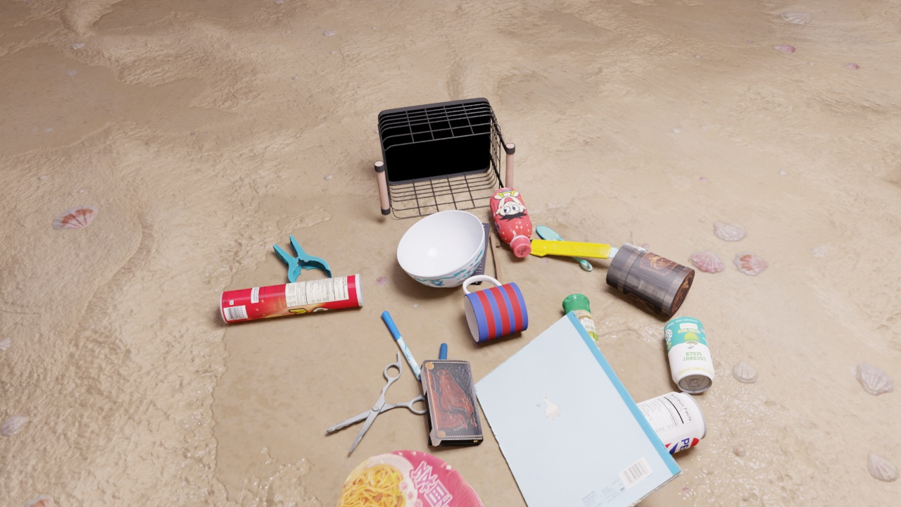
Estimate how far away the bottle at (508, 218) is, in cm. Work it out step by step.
Opposite edges: (500, 188), (525, 257)
Actual span across the view ~ 12.6 cm
Span in pixels = sqrt((525 - 500)**2 + (257 - 188)**2) = 73 px
Focal length ~ 650 px
Depth = focal length * actual span / span in pixels = 650 * 12.6 / 73 = 112.2 cm
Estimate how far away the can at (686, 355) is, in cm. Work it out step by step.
Opposite edges: (682, 316), (697, 394)
Actual span across the view ~ 11.1 cm
Span in pixels = sqrt((697 - 682)**2 + (394 - 316)**2) = 79 px
Depth = focal length * actual span / span in pixels = 650 * 11.1 / 79 = 91.3 cm
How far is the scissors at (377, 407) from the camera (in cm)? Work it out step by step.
Opposite edges: (401, 357), (327, 434)
Actual span across the view ~ 14.9 cm
Span in pixels = sqrt((401 - 327)**2 + (434 - 357)**2) = 107 px
Depth = focal length * actual span / span in pixels = 650 * 14.9 / 107 = 90.5 cm
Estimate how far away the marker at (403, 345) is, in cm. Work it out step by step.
Opposite edges: (383, 311), (421, 378)
Actual span across the view ~ 11.5 cm
Span in pixels = sqrt((421 - 383)**2 + (378 - 311)**2) = 77 px
Depth = focal length * actual span / span in pixels = 650 * 11.5 / 77 = 97.1 cm
